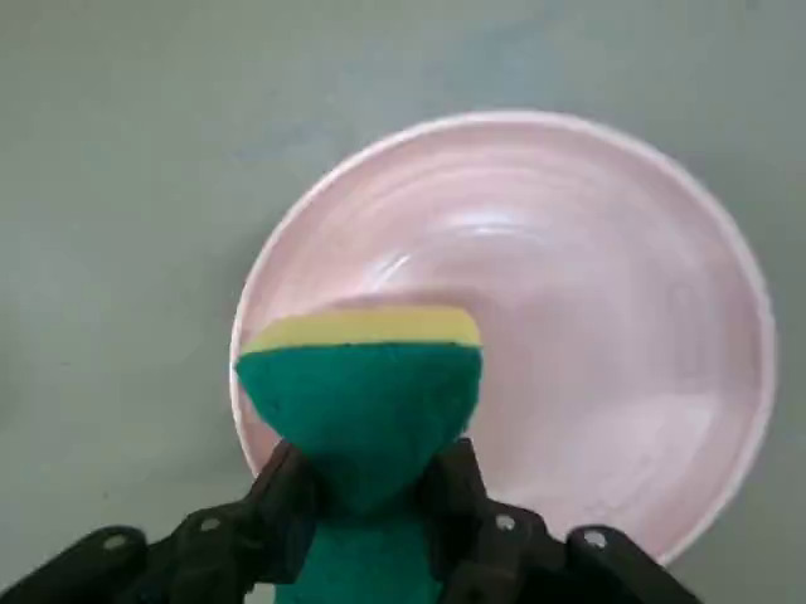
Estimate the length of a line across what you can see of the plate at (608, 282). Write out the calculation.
True size: about 19.4 cm
Edges: (315, 185), (765, 428)
Apparent size = sqrt((765 - 315)^2 + (428 - 185)^2) = 511 px
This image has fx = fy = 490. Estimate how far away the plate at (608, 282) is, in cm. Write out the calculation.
Depth = focal length * true size / apparent size = 490 * 19.4 / 511 = 18.6 cm
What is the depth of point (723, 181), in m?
0.18
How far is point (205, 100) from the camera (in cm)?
18.6
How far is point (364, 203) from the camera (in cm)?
18.4
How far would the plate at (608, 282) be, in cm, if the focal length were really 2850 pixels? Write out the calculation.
Depth = focal length * true size / apparent size = 2850 * 19.4 / 511 = 108.2 cm
